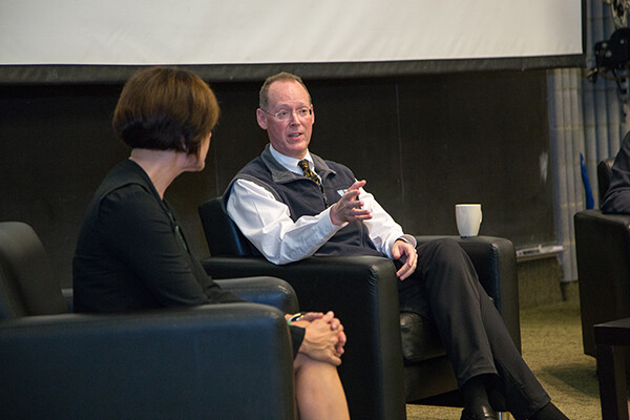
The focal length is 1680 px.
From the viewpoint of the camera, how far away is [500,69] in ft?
27.8

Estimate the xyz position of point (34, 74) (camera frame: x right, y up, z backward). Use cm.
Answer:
(-98, 47, -586)

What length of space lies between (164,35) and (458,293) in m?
1.99

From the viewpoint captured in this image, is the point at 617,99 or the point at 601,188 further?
the point at 617,99

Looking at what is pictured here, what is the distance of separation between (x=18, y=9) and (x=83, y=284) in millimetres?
2418

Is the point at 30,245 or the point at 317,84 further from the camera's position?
the point at 317,84

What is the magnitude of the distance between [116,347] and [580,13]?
637cm

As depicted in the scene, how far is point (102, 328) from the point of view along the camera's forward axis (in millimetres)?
3297

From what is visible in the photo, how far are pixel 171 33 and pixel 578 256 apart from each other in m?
1.86

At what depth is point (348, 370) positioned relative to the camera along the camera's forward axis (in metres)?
4.67

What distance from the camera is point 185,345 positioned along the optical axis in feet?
10.8

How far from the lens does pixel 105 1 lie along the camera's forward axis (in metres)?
6.15

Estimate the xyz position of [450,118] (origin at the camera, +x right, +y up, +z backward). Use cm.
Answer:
(77, 52, -953)

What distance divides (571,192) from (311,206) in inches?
201

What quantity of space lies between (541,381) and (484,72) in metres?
3.41

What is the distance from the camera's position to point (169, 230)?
345 centimetres

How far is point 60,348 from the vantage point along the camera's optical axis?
3.29 m

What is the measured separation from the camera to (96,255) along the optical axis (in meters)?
3.50

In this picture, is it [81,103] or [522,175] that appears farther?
[522,175]

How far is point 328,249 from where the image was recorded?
17.8ft

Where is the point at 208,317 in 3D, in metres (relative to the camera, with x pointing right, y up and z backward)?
(-0.21, -0.21, -3.30)

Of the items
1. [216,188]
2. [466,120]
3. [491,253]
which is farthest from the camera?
[466,120]

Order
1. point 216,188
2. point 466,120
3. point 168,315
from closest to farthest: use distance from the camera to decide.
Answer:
point 168,315 < point 216,188 < point 466,120
